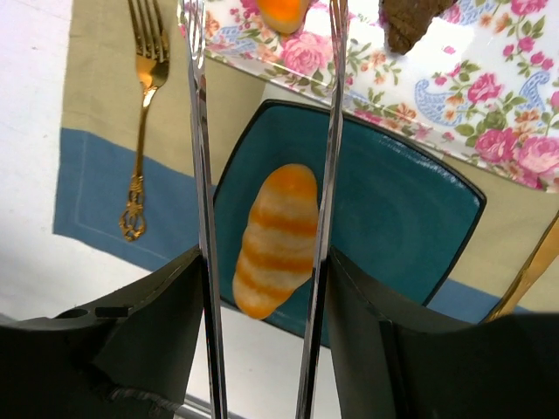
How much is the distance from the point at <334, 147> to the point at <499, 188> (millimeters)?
The estimated distance from the point at <499, 188> to the point at <334, 147> is 125 mm.
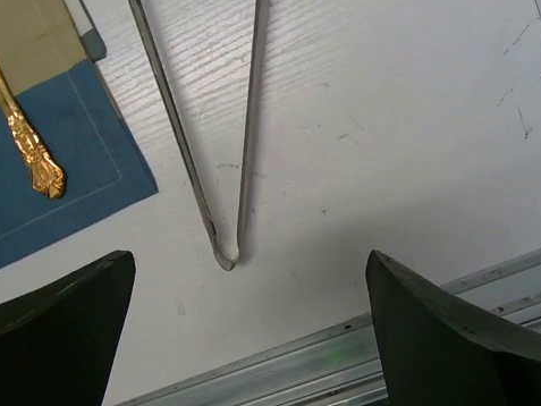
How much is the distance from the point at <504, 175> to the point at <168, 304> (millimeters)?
The estimated distance from the point at <168, 304> to the point at <504, 175> is 264 mm.
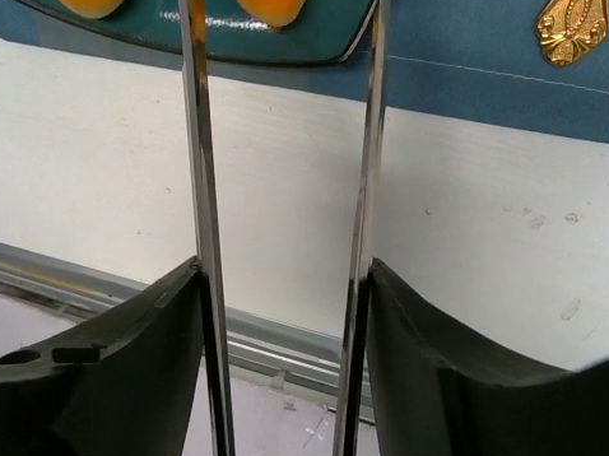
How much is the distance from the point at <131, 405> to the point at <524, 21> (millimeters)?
The estimated distance from the point at <524, 21> to the point at <131, 405> is 194 mm.
